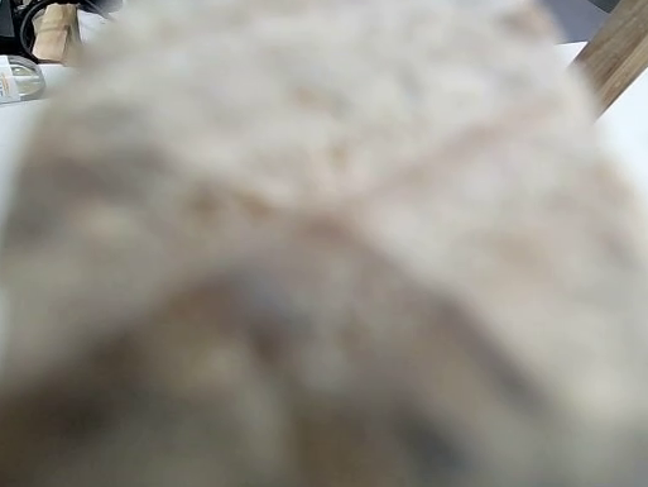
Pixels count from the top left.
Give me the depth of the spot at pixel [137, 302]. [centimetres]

6.4 centimetres

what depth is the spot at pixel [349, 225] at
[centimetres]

7.2 centimetres

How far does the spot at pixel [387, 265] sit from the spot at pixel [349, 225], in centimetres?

1.1 centimetres

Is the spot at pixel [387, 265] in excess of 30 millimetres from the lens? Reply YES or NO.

YES

